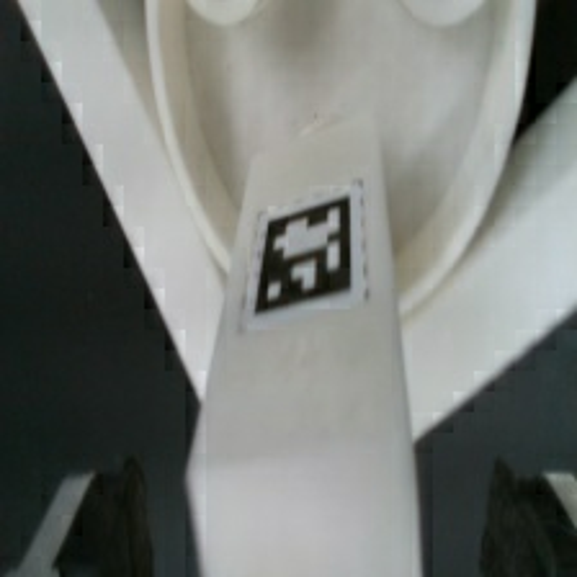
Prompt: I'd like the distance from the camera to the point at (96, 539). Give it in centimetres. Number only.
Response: 7.0

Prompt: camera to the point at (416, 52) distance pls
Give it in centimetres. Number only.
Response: 12.4

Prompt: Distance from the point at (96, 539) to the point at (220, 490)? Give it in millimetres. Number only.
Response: 24

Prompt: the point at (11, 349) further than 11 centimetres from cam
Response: Yes

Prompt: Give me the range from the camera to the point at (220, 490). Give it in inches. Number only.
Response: 2.5

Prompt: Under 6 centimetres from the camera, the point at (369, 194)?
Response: No

